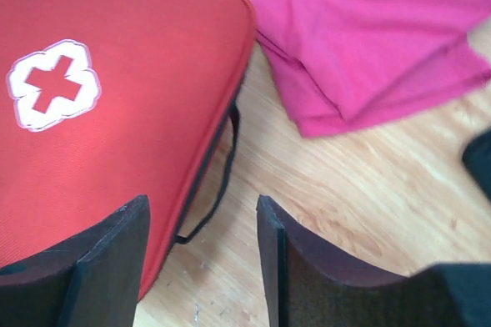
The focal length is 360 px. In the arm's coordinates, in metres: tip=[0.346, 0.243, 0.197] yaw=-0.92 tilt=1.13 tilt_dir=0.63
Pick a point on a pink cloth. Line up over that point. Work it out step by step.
Pink cloth: at (366, 21)
Where the gripper would land: (203, 231)
Gap right in the image ≈ 0.156 m
Gap up in the image ≈ 0.200 m
Image right, in the arm's axes = (cos(yaw), sin(yaw)) = (cos(-0.92), sin(-0.92)) = (0.606, -0.796)
Image up, in the arm's axes = (-sin(yaw), cos(yaw)) = (0.796, 0.606)
Move = gap right × image right + gap up × image up = 0.156 × (0.606, -0.796) + 0.200 × (0.796, 0.606) = (0.254, -0.003) m
New position = tip + move = (0.346, 0.243) + (0.254, -0.003) = (0.600, 0.240) m
Distance to move = √(0.254² + (-0.003)²) = 0.254 m
Lined up before the move (within 0.02 m)? 0.254 ≥ 0.02, so no
